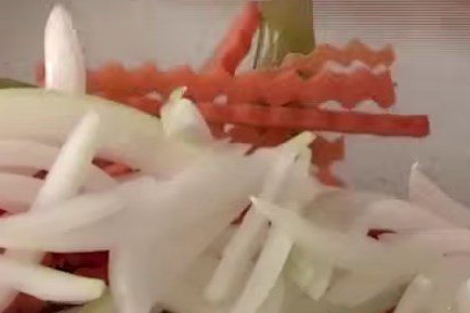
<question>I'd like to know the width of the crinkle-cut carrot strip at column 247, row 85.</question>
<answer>0.6 cm</answer>
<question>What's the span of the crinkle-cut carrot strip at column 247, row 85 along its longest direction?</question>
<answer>6.1 cm</answer>
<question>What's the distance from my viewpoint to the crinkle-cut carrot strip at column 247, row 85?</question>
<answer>37.1 cm</answer>
